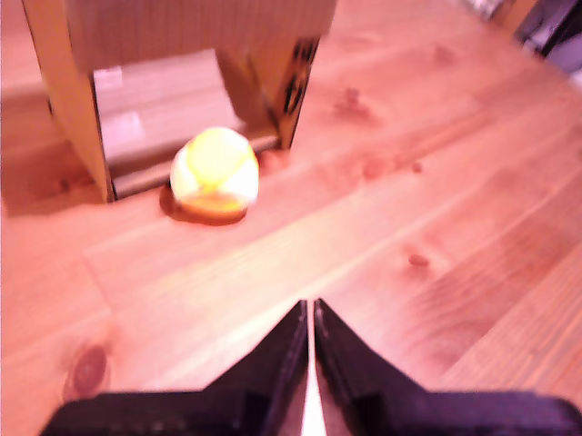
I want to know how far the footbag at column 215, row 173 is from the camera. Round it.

10 inches

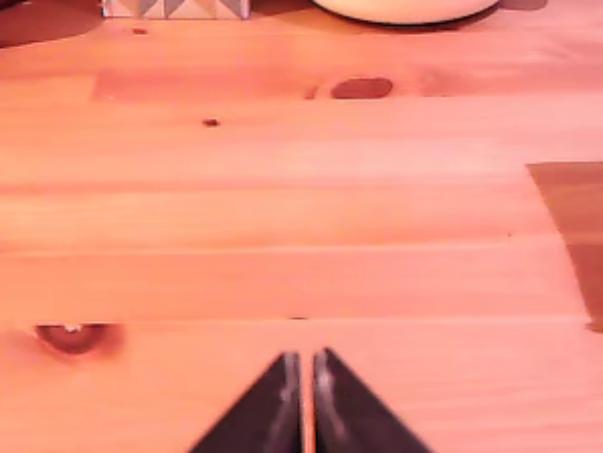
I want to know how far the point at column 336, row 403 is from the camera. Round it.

4 inches

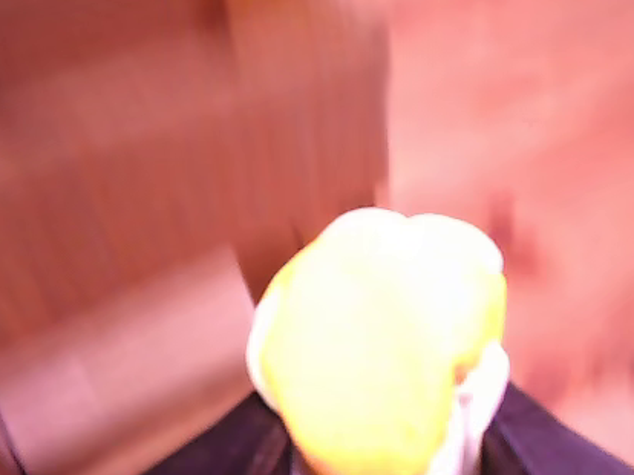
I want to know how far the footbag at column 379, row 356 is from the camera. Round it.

4 inches

